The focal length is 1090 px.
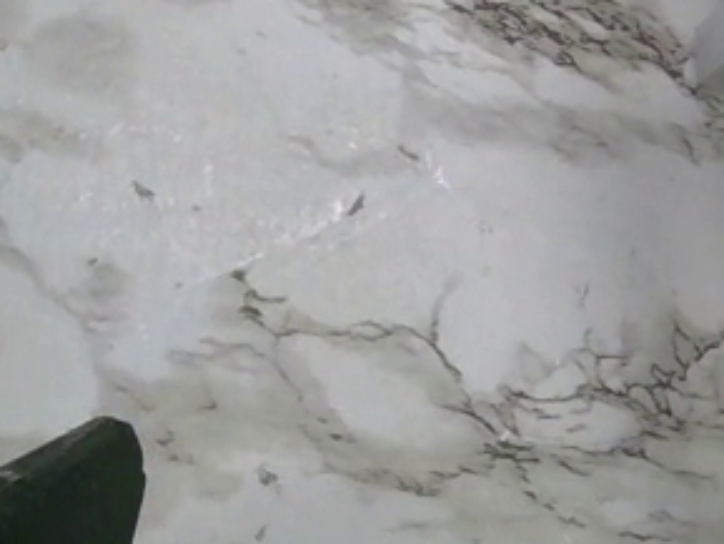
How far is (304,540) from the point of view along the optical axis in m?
0.29

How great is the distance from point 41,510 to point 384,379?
173 mm

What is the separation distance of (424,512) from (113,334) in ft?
0.30

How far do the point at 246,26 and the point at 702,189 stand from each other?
0.427 ft

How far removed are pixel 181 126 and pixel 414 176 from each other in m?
0.06

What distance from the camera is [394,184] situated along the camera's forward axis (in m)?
0.29

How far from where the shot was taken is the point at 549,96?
11.51 inches

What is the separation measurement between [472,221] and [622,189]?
4.2cm

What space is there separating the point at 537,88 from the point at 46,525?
20.5 cm

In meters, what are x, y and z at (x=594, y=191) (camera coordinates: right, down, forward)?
(0.064, -0.022, 0.290)

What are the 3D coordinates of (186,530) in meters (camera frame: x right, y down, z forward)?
(-0.044, 0.067, 0.287)

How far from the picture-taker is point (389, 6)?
0.29 m

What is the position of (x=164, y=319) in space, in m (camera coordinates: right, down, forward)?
(-0.050, 0.013, 0.291)

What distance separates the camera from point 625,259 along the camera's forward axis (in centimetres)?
28.9

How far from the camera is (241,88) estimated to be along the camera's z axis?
29.5 cm

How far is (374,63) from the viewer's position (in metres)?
0.29

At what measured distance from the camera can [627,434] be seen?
285 mm

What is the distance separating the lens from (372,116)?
0.29 metres
